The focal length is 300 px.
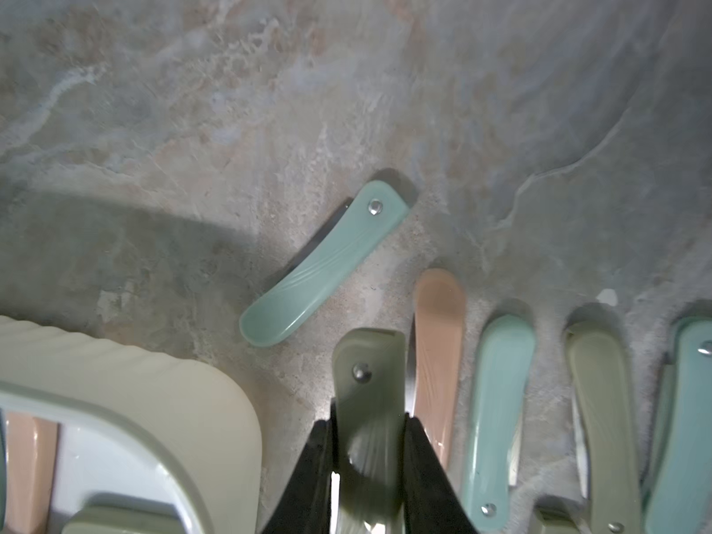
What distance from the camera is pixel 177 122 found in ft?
0.479

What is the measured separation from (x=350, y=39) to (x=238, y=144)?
0.224ft

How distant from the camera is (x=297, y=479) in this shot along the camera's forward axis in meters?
0.070

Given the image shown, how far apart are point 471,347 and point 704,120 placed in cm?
13.2

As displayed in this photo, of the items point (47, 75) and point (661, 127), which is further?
point (47, 75)

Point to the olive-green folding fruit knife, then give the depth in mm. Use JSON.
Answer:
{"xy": [369, 360], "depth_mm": 89}

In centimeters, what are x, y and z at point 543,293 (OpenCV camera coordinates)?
(8.7, 1.1, 13.8)

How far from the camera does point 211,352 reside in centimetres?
15.9

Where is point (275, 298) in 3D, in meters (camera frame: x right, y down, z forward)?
(-0.038, 0.014, 0.145)

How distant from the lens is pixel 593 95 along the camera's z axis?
12.6cm

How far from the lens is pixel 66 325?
166 mm

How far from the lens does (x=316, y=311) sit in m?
0.151

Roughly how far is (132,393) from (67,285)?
0.095 m

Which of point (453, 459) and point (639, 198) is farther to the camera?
point (453, 459)

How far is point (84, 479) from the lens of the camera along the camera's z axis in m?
0.174

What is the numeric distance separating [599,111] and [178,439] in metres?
0.203

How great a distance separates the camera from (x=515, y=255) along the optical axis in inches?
5.41
